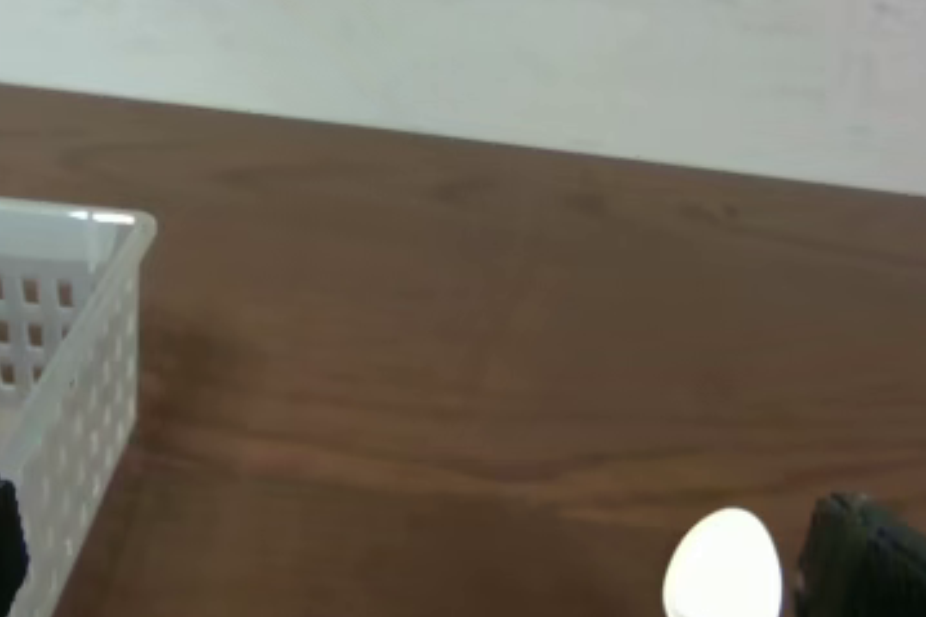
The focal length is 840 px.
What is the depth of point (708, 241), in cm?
52.3
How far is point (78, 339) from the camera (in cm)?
24.6
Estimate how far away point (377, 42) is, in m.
0.574
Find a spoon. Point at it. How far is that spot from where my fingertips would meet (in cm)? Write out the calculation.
Where the fingertips would meet: pixel (403, 551), depth ≈ 9.5 cm
Spoon: pixel (726, 587), depth ≈ 28.2 cm
Ahead = object depth − fingertip depth = 28.2 − 9.5 = 18.7 cm
Right of the fingertips ≈ 10.9 cm
Down from the fingertips ≈ 8.1 cm
Straight-line distance = √(ahead² + right² + down²) = √(18.7² + 10.9² + 8.1²) = 23.1 cm
